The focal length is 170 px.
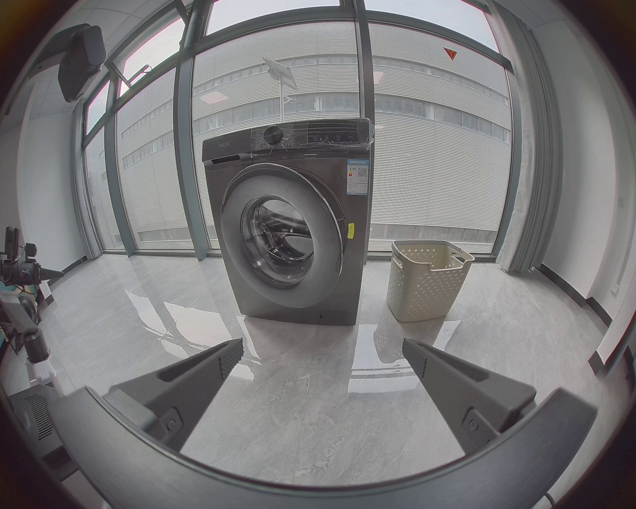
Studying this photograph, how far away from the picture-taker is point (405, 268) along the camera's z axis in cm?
68.1

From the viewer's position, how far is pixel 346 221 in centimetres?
56.0

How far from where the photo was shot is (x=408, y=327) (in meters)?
0.743

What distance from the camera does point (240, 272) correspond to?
2.302ft

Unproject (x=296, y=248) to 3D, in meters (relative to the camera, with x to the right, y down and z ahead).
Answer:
(-0.085, -0.020, 0.653)

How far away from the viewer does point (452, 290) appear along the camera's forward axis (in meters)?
0.690

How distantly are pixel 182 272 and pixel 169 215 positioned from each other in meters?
0.721

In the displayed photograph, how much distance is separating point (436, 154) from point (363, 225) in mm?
1075

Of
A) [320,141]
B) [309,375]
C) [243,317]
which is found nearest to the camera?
[320,141]

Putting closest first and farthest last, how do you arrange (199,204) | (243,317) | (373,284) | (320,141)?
(320,141) < (243,317) < (373,284) < (199,204)

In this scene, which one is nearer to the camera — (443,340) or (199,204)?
(443,340)

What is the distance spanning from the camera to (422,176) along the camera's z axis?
1.105 metres

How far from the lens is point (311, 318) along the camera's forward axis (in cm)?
77.5

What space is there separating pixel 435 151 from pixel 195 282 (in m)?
2.055

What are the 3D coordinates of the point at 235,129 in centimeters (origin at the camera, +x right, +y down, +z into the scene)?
(-65.7, -97.7, 108.9)

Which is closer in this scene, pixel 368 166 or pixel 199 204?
pixel 368 166

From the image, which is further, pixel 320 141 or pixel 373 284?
pixel 373 284

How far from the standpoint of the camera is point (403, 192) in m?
1.173

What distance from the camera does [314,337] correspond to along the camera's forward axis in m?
0.733

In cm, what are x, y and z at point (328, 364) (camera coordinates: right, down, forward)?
(3.8, 43.9, 60.9)

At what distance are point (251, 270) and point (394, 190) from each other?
111.2cm

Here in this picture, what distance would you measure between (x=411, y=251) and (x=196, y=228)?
170.5 cm

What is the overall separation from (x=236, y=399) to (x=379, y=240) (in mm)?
1349
